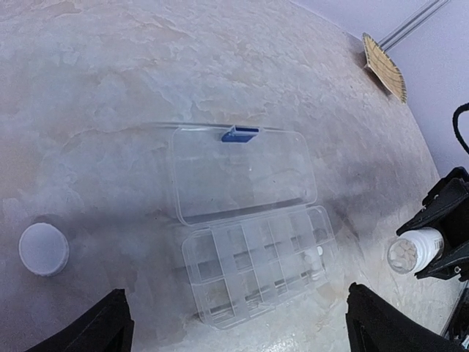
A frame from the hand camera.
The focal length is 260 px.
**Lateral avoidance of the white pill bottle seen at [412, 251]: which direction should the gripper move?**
left

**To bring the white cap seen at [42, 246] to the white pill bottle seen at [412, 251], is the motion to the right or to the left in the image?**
right

